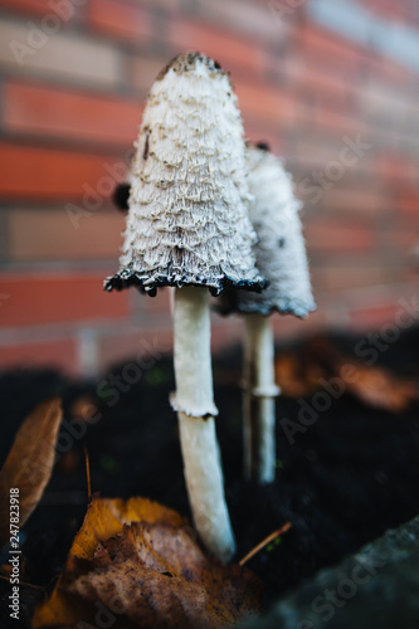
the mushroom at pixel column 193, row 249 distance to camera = 16.7 centimetres
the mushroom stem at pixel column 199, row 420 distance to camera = 18.7 centimetres
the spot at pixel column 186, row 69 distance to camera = 16.7 centimetres
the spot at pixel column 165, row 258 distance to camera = 16.7 centimetres
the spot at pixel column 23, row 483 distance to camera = 18.5 centimetres
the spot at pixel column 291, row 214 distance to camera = 21.0 centimetres
